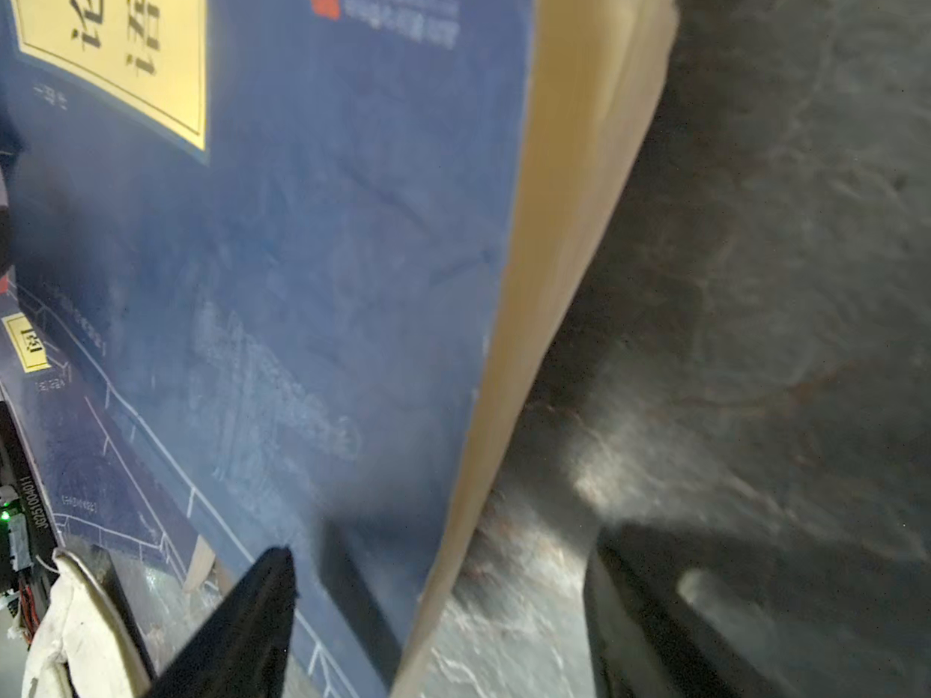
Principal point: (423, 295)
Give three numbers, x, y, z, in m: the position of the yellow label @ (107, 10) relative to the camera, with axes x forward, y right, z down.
[0.115, -0.075, -0.060]
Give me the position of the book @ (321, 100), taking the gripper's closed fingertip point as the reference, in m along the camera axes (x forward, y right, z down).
[-0.019, -0.016, -0.077]
